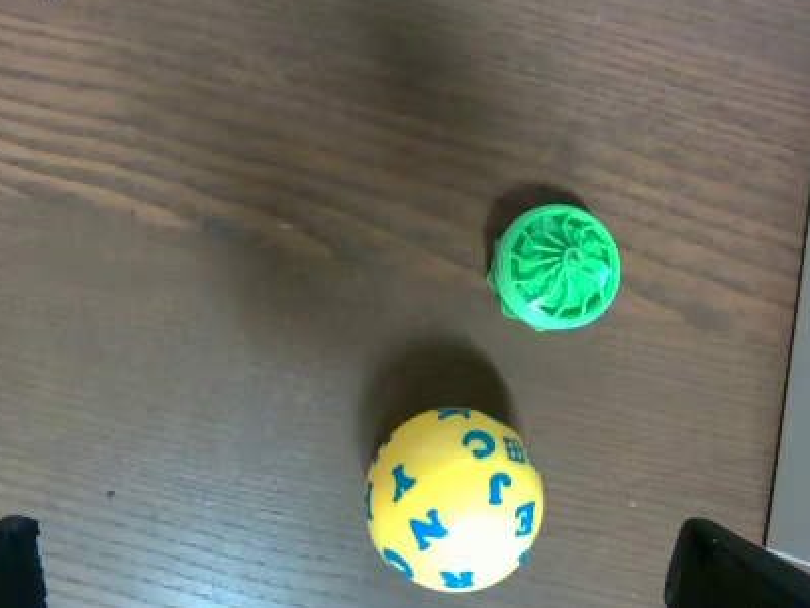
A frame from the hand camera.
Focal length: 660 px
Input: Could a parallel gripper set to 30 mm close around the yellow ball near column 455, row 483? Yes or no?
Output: No.
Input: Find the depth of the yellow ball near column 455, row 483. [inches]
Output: Roughly 8.6 in from the viewpoint.
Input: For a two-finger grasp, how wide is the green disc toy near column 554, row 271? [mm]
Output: I'd estimate 52 mm.
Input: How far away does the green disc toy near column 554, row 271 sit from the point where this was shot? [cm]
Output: It's about 26.4 cm away.
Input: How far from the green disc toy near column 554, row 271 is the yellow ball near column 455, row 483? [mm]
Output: 99 mm or so.
